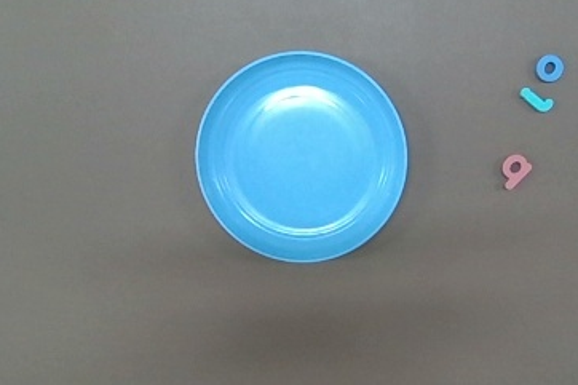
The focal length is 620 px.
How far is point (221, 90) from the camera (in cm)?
56.8
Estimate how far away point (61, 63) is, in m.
0.59
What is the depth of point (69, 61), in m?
0.59
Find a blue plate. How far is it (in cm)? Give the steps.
Pixel: (302, 155)
Endpoints: (195, 157), (407, 157)
Span in the image = 407 - 195 = 212 px
Real span: about 19.9 cm
Depth = focal length * real span / span in the image = 620 * 19.9 / 212 = 58.2 cm
